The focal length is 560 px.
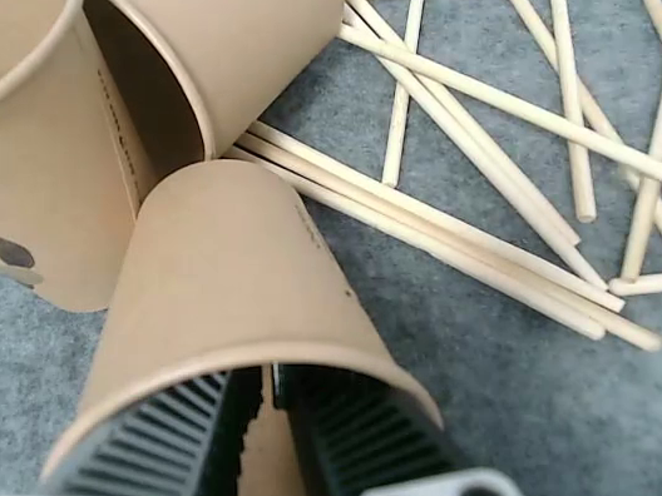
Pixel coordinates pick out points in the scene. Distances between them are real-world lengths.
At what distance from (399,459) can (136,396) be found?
0.039m

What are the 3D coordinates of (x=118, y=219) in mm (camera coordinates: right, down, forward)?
(-58, -8, 153)

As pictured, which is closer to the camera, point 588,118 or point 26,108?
point 26,108

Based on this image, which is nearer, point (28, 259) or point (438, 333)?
point (28, 259)

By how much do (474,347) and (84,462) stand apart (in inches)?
4.72

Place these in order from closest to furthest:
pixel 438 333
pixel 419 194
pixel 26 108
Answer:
pixel 26 108
pixel 438 333
pixel 419 194

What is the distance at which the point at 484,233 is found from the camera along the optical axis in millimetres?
182

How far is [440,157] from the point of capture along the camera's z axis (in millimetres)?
202

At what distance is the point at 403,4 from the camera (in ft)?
0.784

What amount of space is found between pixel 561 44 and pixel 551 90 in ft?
0.067

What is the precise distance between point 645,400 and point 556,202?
6.6 cm

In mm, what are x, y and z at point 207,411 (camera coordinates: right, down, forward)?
(-20, 26, 90)

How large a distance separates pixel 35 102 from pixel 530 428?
147mm

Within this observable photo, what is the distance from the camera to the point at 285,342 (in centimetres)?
8.5

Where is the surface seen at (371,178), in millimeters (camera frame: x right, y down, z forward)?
(14, -25, 200)

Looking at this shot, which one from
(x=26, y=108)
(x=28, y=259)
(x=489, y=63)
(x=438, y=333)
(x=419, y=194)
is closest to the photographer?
(x=26, y=108)

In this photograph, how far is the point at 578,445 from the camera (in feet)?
0.513

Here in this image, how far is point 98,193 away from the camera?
0.466 ft

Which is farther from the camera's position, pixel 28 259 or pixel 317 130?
pixel 317 130

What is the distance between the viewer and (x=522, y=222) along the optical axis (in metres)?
0.188

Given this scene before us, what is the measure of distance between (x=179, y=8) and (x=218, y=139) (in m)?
0.038

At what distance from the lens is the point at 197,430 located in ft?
0.284

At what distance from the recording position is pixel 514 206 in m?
0.188
